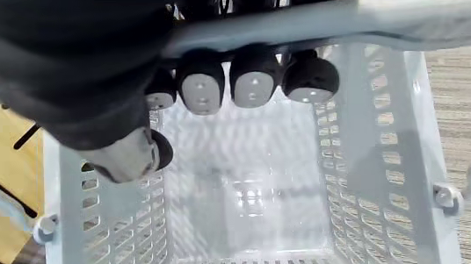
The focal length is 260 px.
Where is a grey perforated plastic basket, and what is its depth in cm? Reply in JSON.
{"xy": [289, 207], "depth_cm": 32.9}
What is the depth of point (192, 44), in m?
0.082
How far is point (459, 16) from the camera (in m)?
0.067
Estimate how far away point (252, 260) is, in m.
0.317
